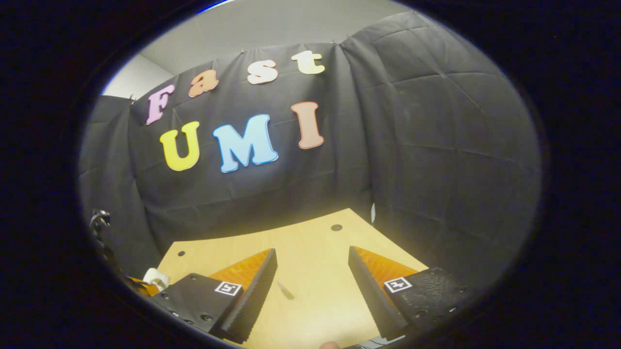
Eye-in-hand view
Could you estimate how far point (219, 230) is from the camera? Reply in plain English. Answer: The z-distance from the camera to point (219, 230) is 32.7 in.
Point (386, 212) from the spot at (284, 291), distance? Reply in plain English. Answer: Measured in 3D, the distance from point (386, 212) to the spot at (284, 291) is 30.9 in.
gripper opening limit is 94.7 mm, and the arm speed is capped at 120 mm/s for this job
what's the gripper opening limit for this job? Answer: 94.7 mm
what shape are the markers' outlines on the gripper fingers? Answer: square
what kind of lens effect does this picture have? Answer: round fisheye with dark edges
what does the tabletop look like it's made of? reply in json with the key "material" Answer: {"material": "wood"}
